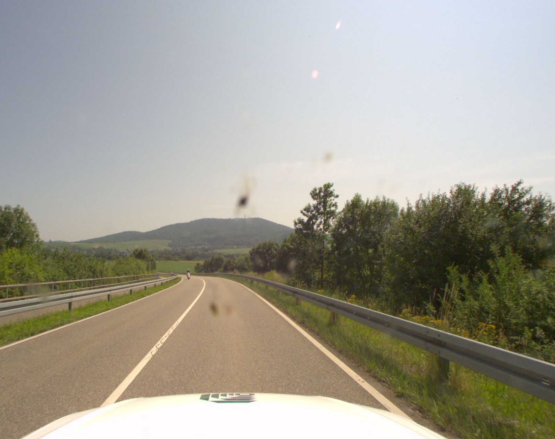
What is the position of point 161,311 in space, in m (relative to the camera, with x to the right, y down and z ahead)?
(-4.12, 3.20, 11.06)

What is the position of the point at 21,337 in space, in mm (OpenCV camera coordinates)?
(-5783, 2577, 6491)

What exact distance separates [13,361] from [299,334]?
5.43m

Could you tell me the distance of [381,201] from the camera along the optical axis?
19.4m

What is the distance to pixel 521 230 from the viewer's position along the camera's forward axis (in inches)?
386

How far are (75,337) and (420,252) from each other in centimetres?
963

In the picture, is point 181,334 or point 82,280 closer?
point 181,334

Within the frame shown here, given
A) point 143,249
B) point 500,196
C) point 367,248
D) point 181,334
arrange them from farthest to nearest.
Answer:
point 143,249
point 367,248
point 500,196
point 181,334

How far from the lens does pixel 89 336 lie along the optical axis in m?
6.61

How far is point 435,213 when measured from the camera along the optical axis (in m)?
10.6

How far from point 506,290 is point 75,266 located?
25653 mm

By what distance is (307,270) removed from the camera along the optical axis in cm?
2107

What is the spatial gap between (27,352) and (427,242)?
10.3 meters

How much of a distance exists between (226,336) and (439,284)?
581cm

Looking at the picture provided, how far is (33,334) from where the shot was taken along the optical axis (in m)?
6.75

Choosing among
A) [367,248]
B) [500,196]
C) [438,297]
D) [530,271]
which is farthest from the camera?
[367,248]

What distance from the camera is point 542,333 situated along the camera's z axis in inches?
220

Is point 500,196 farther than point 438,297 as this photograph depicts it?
Yes

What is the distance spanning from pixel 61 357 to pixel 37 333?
2.88 metres

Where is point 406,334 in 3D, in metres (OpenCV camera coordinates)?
(1.77, 1.61, 4.90)

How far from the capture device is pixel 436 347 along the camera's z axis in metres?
4.21

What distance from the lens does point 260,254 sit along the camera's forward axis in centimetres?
4771

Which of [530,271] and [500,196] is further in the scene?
[500,196]
